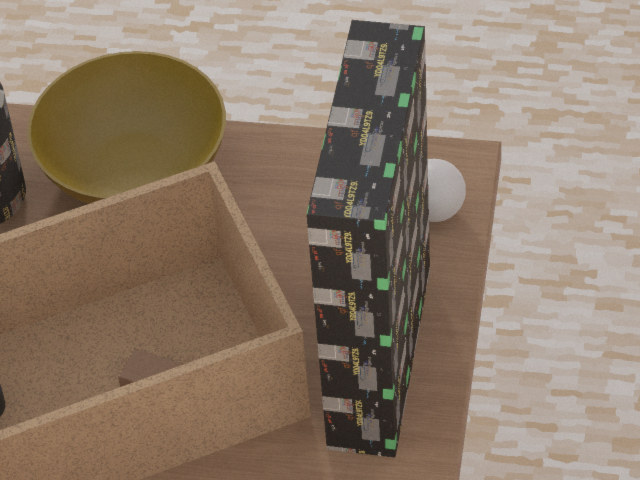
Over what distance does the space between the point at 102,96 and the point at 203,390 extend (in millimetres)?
410

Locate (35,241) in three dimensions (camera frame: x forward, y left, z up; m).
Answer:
(1.891, 0.240, -0.001)

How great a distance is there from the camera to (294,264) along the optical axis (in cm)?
199.8

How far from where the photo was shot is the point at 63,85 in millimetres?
2083

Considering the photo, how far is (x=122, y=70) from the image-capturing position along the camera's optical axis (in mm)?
2103

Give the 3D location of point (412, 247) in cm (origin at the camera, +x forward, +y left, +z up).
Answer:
(182.4, -7.5, -0.6)

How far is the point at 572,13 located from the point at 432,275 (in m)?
1.495

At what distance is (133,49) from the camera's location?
3400 millimetres

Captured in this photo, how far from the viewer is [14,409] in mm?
1909

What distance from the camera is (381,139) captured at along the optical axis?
1675 mm

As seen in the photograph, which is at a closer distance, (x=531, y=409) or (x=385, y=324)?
(x=385, y=324)

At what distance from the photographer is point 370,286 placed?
1.687m

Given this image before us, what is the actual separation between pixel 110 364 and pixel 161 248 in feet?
0.367

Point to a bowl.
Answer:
[125,123]

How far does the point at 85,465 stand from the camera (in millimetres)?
1816

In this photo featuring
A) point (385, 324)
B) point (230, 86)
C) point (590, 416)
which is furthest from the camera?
point (230, 86)

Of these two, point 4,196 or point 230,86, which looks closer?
point 4,196

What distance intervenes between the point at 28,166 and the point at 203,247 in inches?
8.34
